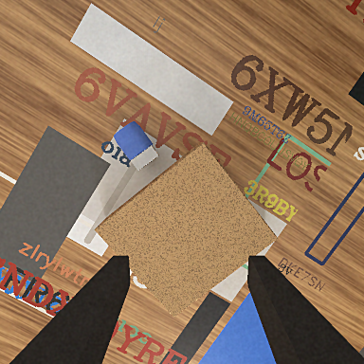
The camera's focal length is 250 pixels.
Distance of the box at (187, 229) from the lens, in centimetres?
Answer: About 19.9 centimetres.
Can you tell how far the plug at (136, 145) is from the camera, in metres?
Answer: Looks like 0.203 metres.
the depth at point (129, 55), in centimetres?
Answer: About 21.0 centimetres from the camera.
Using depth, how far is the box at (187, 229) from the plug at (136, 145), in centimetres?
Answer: About 7.8 centimetres.
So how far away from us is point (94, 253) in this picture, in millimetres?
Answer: About 234 millimetres from the camera.
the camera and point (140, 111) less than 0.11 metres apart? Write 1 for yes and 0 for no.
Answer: 0
